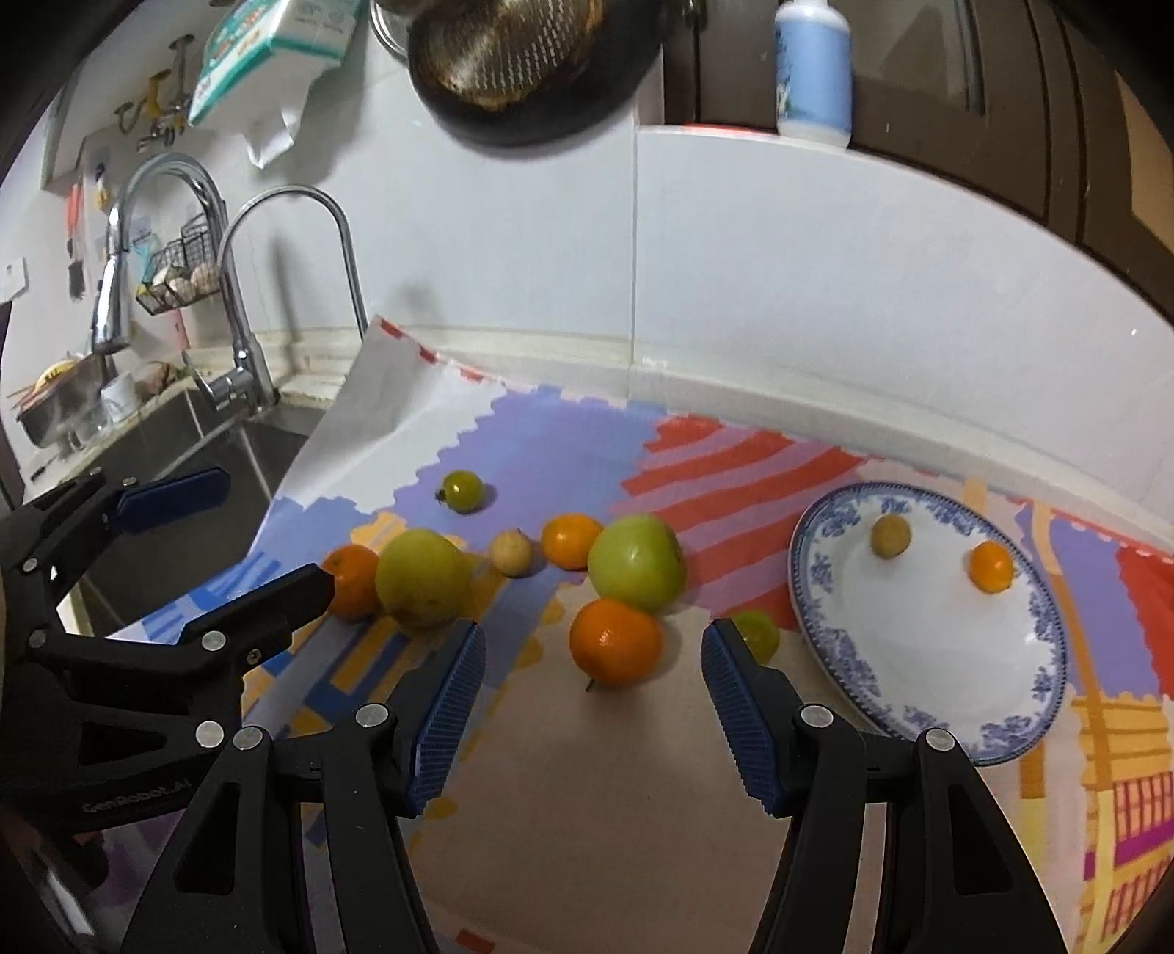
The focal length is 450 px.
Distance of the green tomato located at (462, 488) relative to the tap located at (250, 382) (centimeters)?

43.5

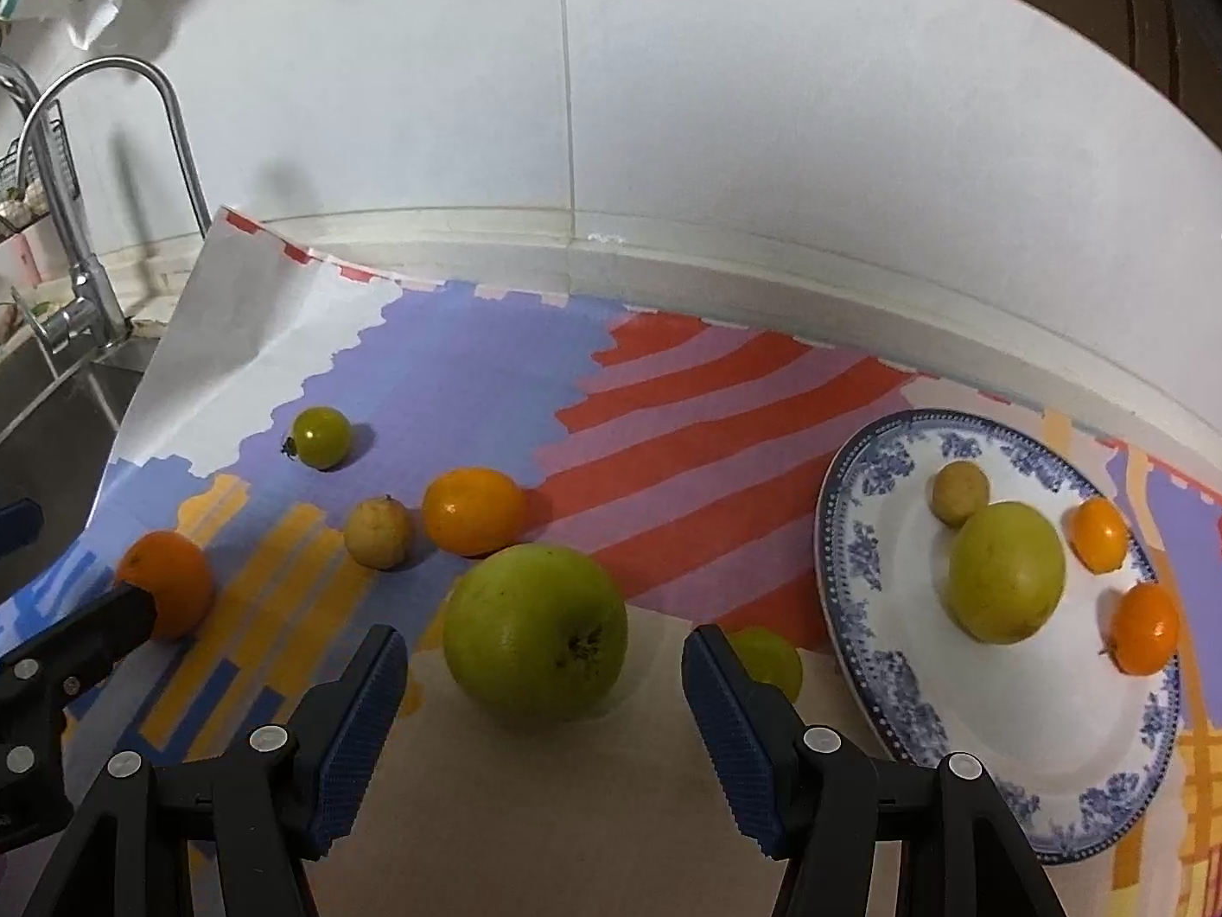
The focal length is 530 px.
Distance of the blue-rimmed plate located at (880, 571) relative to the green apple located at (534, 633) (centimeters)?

12.9

